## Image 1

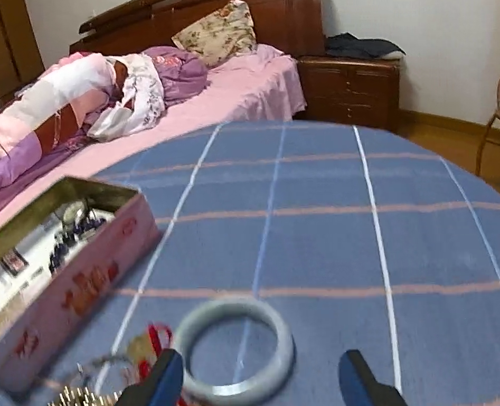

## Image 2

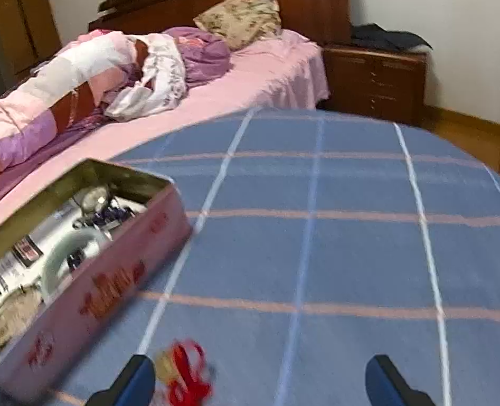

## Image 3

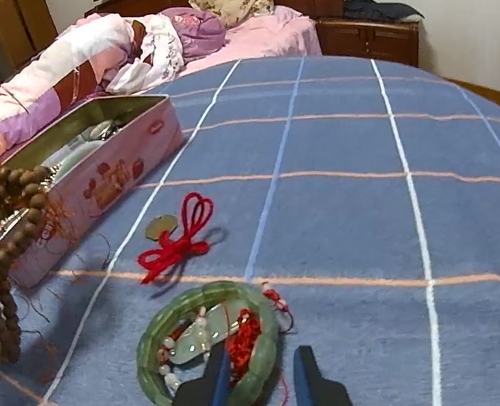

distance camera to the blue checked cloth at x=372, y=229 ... 16.8 centimetres
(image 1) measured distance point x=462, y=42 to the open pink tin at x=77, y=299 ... 212.7 centimetres
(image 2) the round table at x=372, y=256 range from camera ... 21.1 centimetres
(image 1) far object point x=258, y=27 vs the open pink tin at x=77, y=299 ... point x=258, y=27
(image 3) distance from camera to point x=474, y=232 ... 14.9 centimetres
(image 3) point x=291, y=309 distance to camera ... 14.1 centimetres
